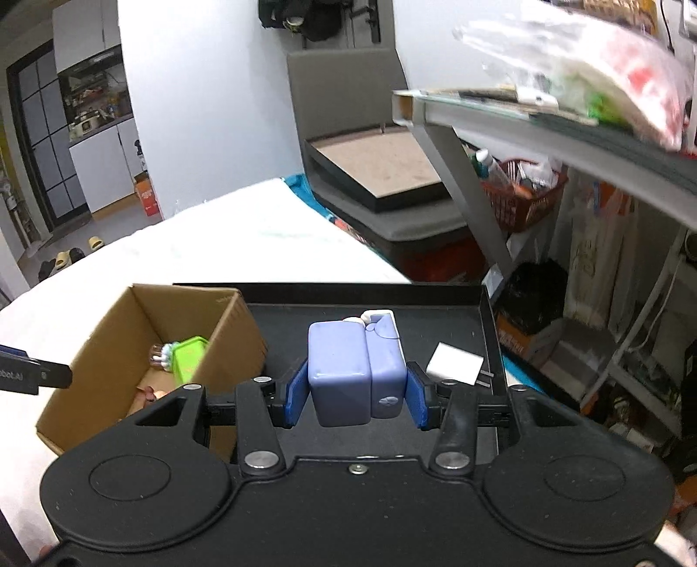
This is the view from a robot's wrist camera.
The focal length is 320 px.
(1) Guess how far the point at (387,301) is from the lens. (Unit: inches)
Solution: 13.7 inches
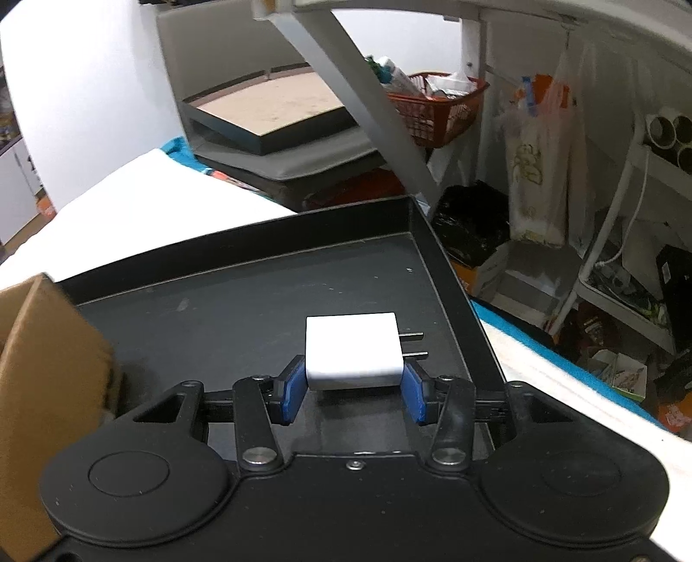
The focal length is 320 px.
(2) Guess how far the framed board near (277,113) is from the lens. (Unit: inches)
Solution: 20.7 inches
